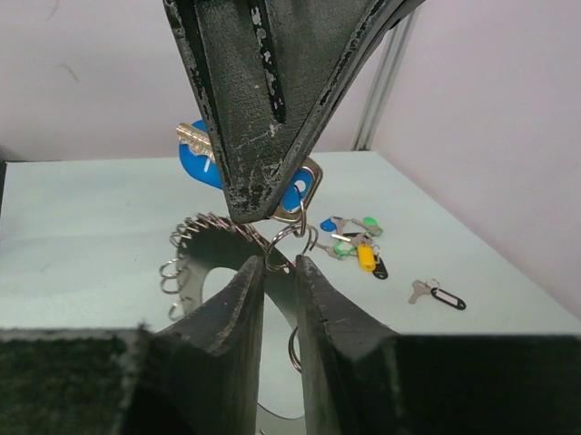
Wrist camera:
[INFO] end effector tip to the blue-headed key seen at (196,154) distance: 0.051 metres
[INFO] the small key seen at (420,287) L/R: right
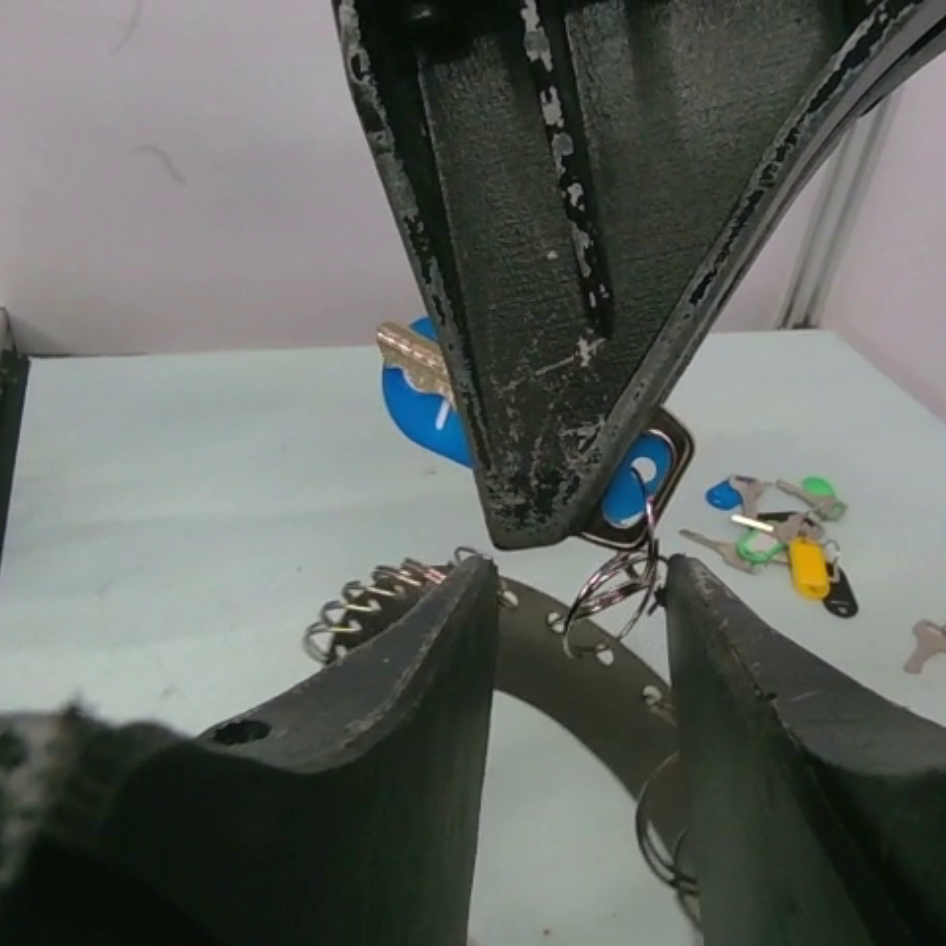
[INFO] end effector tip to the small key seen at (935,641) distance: 0.432 metres
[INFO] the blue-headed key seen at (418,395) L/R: left
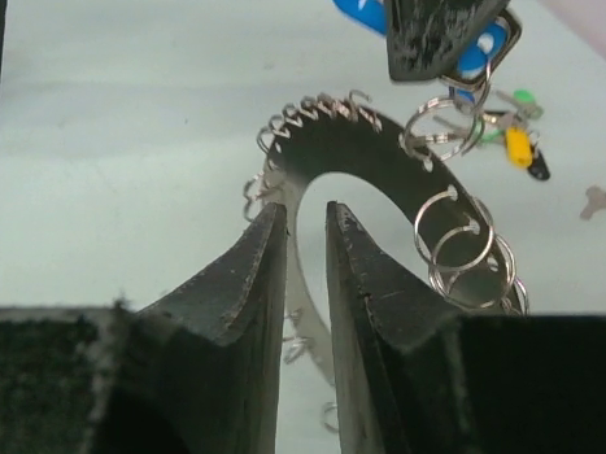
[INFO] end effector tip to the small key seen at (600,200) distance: 0.444 metres
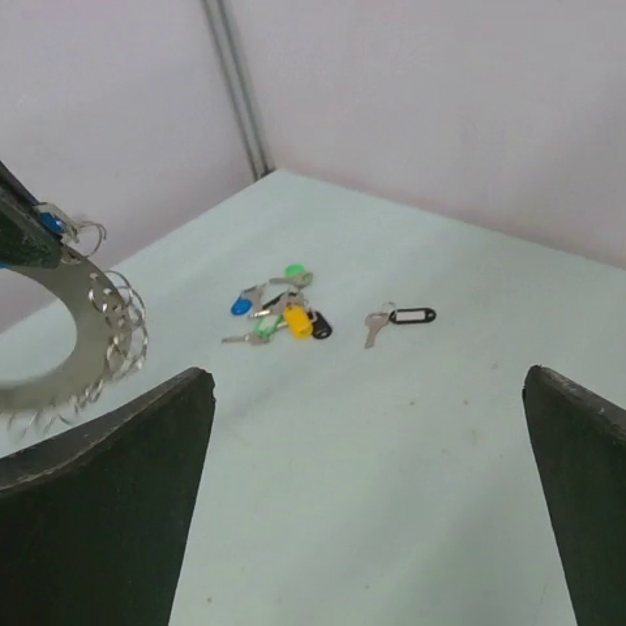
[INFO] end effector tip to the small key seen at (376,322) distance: 0.439 metres
